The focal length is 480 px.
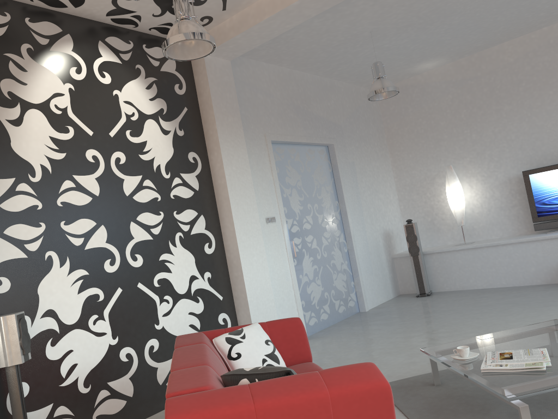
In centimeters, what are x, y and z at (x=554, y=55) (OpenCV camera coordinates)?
(387, -216, 678)

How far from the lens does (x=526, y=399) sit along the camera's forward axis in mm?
3029

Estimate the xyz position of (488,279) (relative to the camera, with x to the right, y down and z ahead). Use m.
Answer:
(3.03, 1.00, 6.99)

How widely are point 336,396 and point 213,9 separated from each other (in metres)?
3.80

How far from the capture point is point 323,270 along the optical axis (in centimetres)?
651

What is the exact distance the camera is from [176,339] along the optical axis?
10.8 feet

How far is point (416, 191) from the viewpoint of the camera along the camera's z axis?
26.9ft

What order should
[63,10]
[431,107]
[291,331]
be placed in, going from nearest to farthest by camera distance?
[291,331], [63,10], [431,107]

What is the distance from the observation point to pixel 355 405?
1.97 metres

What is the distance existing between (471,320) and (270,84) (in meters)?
3.69

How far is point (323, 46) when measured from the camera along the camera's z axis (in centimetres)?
600

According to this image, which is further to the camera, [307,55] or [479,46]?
[479,46]

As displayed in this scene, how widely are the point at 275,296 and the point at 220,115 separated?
2117mm

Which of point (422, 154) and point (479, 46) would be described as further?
point (422, 154)

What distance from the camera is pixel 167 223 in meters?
4.56

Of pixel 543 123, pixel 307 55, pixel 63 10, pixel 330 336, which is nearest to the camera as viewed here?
pixel 63 10

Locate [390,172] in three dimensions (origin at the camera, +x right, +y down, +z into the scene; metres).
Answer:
(1.93, -0.65, 8.37)

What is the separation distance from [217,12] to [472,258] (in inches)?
196

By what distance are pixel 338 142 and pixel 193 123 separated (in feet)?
9.26

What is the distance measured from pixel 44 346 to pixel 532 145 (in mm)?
6727

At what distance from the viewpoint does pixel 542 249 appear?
6.52 meters

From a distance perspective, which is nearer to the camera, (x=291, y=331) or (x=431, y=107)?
(x=291, y=331)

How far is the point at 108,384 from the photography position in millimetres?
3846
